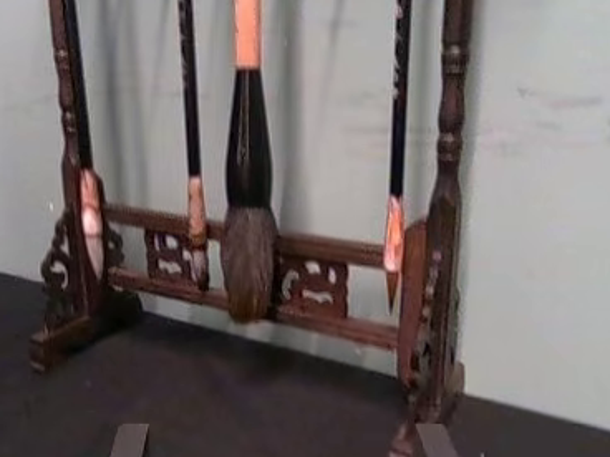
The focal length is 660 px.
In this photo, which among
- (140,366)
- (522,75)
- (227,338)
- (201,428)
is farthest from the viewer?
(227,338)

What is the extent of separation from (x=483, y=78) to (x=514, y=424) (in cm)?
19.2

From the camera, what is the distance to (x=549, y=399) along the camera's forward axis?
0.382m

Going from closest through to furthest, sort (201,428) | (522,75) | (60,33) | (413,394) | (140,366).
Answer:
(413,394) < (522,75) < (201,428) < (60,33) < (140,366)

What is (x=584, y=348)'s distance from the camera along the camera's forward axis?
0.365 metres

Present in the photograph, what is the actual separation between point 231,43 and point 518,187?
197mm

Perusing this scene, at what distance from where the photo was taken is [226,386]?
1.350ft

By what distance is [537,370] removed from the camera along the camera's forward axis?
1.250 ft

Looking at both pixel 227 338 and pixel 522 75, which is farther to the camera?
pixel 227 338

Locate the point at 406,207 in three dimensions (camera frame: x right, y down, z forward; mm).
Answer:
(59, -12, 393)

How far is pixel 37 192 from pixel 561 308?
425 mm

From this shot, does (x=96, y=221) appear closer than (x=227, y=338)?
Yes

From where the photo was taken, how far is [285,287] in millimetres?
381

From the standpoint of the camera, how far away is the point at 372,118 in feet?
1.272

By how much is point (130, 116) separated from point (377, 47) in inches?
7.83

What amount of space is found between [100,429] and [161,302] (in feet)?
0.511

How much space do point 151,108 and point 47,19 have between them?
121mm

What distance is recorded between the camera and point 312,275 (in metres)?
0.371

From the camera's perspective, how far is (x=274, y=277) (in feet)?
1.236

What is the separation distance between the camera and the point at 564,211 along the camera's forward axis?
352 millimetres

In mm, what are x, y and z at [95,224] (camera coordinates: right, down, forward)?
(-137, -3, 416)

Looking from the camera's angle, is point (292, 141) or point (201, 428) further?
point (292, 141)

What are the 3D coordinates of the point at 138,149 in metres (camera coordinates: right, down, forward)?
(-0.125, -0.059, 0.482)
